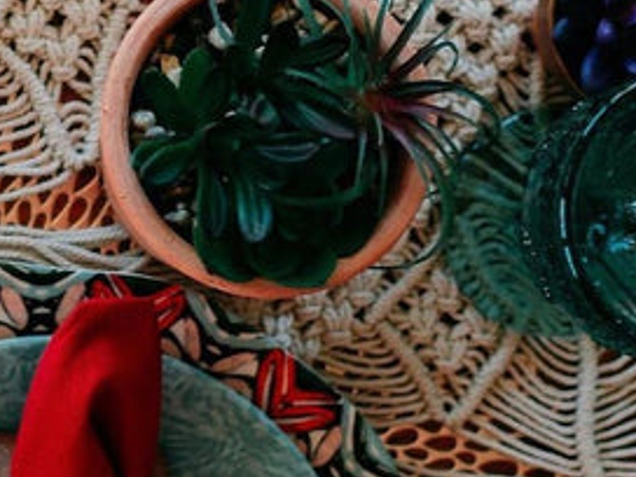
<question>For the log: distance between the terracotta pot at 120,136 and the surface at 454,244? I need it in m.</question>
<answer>I get 0.141 m.</answer>
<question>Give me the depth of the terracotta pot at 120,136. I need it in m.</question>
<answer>I'd estimate 0.766 m.</answer>
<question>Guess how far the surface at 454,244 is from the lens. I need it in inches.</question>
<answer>32.7 in or so.</answer>
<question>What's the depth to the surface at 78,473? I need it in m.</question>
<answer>0.731 m, roughly.</answer>
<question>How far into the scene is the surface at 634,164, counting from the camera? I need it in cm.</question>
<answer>About 77.9 cm.</answer>
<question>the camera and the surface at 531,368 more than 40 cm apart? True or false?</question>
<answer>true</answer>
